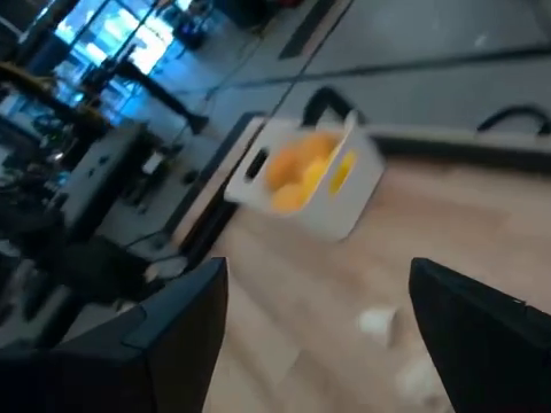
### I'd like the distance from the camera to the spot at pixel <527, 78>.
It's about 143.2 cm away.

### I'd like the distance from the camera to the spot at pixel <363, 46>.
It's about 252.1 cm away.

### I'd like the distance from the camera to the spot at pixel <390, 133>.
It's about 45.5 cm away.

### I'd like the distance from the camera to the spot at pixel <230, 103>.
It's about 373.8 cm away.

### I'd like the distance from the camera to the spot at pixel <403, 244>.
It's about 37.8 cm away.

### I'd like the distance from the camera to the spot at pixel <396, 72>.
It's about 208.5 cm away.

